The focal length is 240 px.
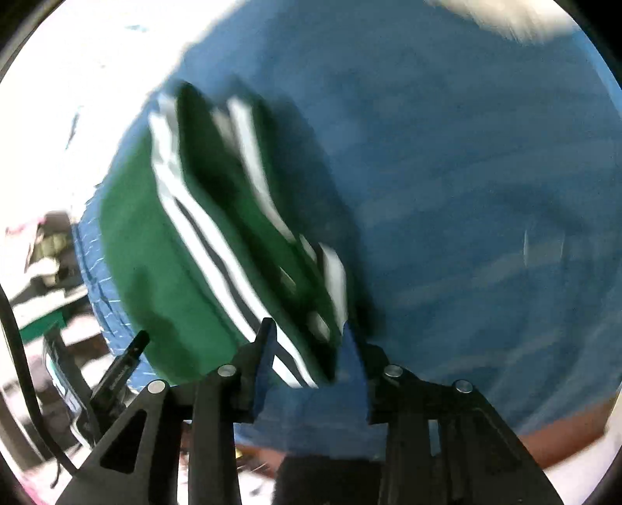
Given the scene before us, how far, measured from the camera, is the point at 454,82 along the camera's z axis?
114 mm
